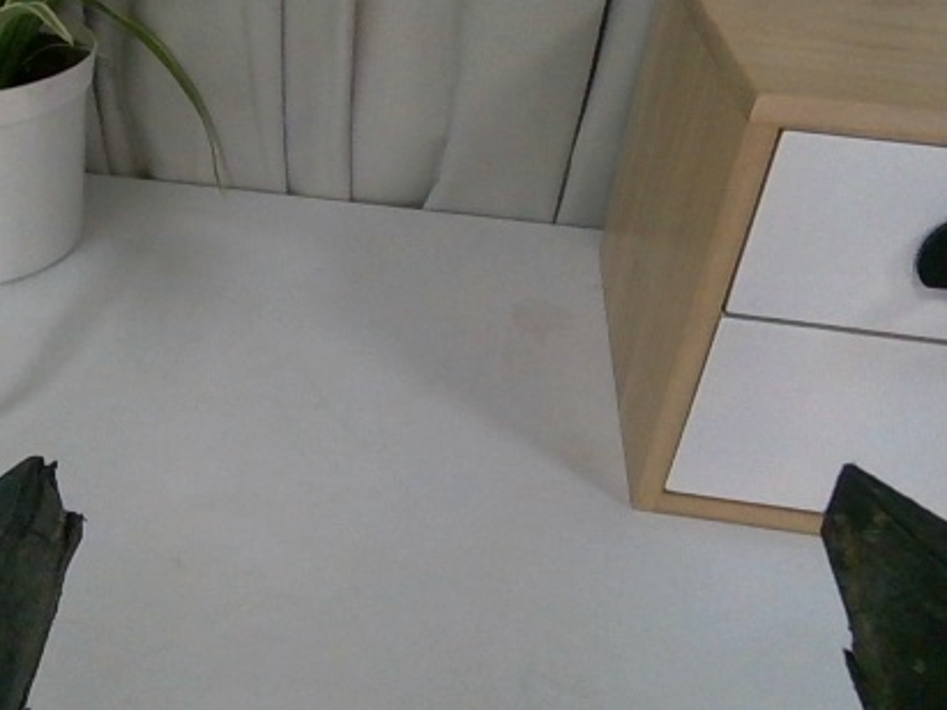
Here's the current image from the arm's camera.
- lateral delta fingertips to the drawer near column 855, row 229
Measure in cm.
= 18.5 right
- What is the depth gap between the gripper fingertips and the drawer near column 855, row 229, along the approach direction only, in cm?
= 24.3
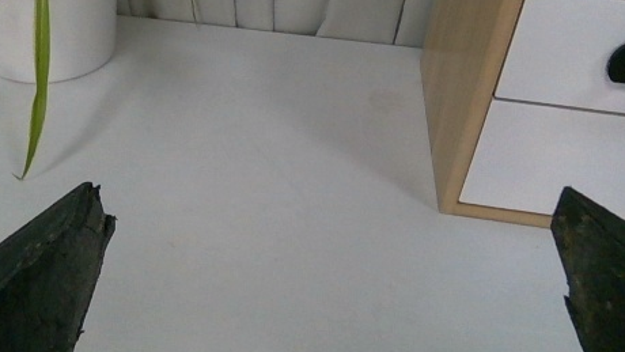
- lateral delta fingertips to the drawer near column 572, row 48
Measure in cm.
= 18.6 right
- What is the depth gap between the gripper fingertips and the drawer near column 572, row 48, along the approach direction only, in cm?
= 24.2
